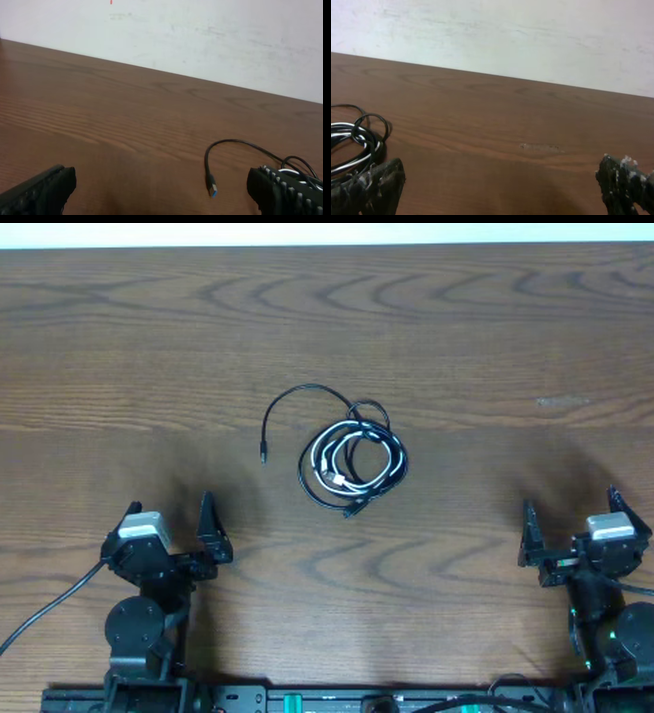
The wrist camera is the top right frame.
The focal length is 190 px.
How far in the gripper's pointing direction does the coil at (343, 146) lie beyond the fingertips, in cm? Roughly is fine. roughly 18 centimetres
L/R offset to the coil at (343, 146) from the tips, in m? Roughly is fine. left by 0.25 metres
